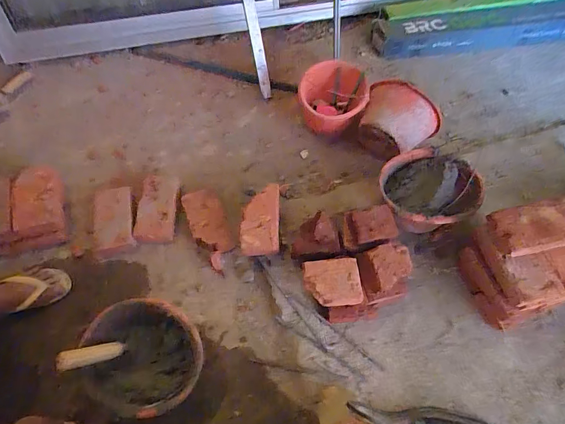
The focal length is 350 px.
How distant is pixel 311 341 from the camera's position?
2.840 feet

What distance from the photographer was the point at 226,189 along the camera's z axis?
3.628 feet

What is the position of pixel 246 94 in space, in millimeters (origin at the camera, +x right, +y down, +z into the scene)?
(-131, -428, 1292)

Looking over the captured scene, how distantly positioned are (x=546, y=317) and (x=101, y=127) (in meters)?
1.466

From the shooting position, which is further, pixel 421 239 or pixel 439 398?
pixel 421 239

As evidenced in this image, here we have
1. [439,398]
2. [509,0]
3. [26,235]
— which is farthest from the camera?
[509,0]

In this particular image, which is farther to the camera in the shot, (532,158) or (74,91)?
(74,91)

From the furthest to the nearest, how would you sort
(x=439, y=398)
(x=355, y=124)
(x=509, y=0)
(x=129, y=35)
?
(x=509, y=0) → (x=129, y=35) → (x=355, y=124) → (x=439, y=398)

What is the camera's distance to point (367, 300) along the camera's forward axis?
2.777ft

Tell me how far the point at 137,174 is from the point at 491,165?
3.770 ft

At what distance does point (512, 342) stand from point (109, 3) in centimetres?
200.8

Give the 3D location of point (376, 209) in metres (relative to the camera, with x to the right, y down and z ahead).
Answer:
(0.234, -0.007, 0.887)

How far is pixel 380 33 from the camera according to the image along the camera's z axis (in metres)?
1.475

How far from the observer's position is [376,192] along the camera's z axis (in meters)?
1.036

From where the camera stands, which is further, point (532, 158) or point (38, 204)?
point (532, 158)

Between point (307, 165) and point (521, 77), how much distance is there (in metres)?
0.960

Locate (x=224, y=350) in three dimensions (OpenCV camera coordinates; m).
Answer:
(-0.145, 0.342, 0.878)

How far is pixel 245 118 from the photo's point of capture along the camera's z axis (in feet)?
4.091

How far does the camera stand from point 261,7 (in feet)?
4.570

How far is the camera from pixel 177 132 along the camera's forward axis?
3.916ft

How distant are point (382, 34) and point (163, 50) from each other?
2.913 ft

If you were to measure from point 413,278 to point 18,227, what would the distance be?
1.068 meters

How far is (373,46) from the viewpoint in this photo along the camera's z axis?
4.842 feet
